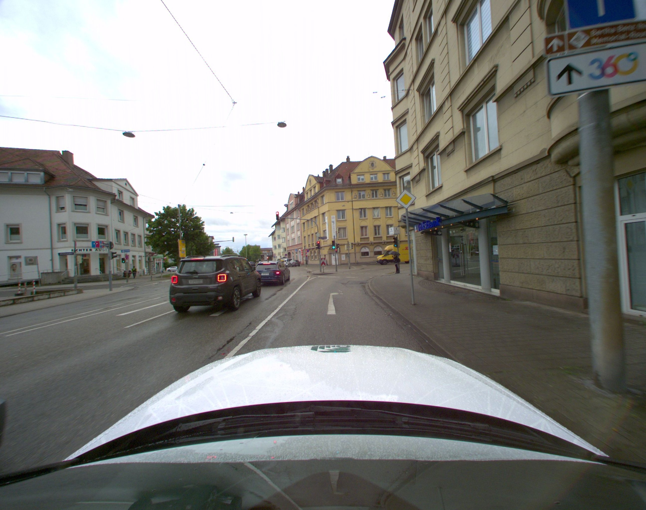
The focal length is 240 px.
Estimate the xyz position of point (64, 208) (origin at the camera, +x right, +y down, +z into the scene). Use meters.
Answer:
(-30.40, -5.21, 27.97)

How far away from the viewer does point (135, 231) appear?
133 ft

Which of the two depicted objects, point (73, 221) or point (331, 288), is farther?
point (73, 221)

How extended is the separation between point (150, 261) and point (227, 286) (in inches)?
1971

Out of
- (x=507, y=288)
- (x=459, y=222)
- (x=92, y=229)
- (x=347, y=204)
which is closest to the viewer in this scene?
(x=507, y=288)

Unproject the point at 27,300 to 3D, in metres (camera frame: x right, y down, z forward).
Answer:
(-15.97, 2.48, 12.87)

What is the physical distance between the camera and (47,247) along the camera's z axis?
2804cm

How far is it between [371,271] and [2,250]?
40449 millimetres

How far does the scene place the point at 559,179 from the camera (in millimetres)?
5279

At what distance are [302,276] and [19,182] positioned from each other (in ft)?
117

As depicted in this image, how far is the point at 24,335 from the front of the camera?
218 inches

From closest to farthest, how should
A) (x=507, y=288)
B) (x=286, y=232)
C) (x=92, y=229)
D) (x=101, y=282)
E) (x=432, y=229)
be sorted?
(x=507, y=288) → (x=432, y=229) → (x=101, y=282) → (x=92, y=229) → (x=286, y=232)

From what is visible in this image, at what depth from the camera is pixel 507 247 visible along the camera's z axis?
6.94 m

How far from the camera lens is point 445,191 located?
10.6 meters

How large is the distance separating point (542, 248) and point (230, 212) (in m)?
39.6

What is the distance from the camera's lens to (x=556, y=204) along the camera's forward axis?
539 cm

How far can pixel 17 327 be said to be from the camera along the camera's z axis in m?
6.48

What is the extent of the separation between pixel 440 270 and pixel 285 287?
788cm

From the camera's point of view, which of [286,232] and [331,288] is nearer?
[331,288]

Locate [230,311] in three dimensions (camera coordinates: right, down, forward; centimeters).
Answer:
(-279, 164, 691)

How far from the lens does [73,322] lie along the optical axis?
6735mm

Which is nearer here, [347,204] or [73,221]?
[73,221]

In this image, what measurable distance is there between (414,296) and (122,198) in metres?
46.2
